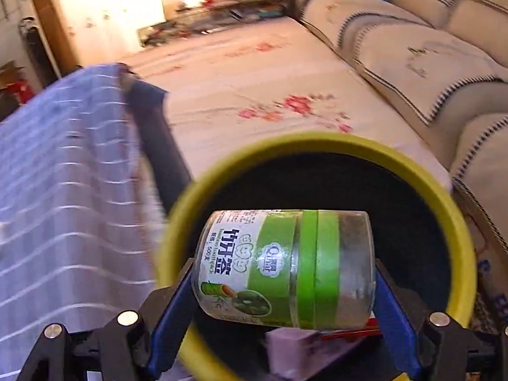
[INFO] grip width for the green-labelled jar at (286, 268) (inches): 2
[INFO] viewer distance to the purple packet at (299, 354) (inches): 8
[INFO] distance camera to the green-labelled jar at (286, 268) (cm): 10
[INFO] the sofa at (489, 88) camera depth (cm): 66
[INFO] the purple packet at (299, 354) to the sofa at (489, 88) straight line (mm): 920
